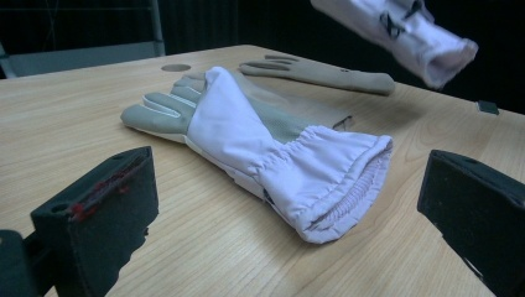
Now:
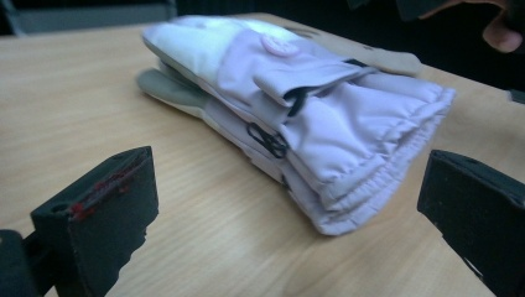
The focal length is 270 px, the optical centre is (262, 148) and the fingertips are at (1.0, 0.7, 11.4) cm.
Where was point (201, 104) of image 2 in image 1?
[185, 131]
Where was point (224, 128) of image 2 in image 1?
[207, 152]
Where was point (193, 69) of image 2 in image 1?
[178, 99]
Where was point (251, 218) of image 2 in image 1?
[240, 231]
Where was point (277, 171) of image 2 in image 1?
[260, 187]
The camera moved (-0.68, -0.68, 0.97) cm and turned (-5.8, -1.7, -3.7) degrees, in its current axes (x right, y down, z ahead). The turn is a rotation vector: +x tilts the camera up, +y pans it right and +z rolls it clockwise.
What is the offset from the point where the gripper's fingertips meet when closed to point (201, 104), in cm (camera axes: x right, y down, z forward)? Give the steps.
In image 1: (185, 131)
Lens distortion: small
Corrected for the turn = (185, 131) rotated by (5.8, 1.7, 3.7) degrees = (195, 99)
Parallax in x = 195 − 201 = -6 px, too small to triangulate
Estimated depth ≈ 21.5 cm
Right of the camera = (x − centre x) × depth ÷ focal length = (201 − 262) × 21.5 ÷ 270 = -4.9 cm
Down from the camera = (y − centre y) × depth ÷ focal length = (104 − 148) × 21.5 ÷ 270 = -3.5 cm
Offset = (right, down, depth) − fingertips = (-4.9, -3.5, 21.5) − (1.0, 0.7, 11.4) = (-5.9, -4.2, 10.1) cm
Between the fingers? no
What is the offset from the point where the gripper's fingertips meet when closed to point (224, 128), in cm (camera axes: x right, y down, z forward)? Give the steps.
In image 1: (207, 152)
Lens distortion: small
Corrected for the turn = (207, 152) rotated by (5.8, 1.7, 3.7) degrees = (216, 121)
Parallax in x = 216 − 224 = -8 px, too small to triangulate
Estimated depth ≈ 20.2 cm
Right of the camera = (x − centre x) × depth ÷ focal length = (224 − 262) × 20.2 ÷ 270 = -2.8 cm
Down from the camera = (y − centre y) × depth ÷ focal length = (128 − 148) × 20.2 ÷ 270 = -1.5 cm
Offset = (right, down, depth) − fingertips = (-2.8, -1.5, 20.2) − (1.0, 0.7, 11.4) = (-3.8, -2.2, 8.8) cm
Between the fingers? no
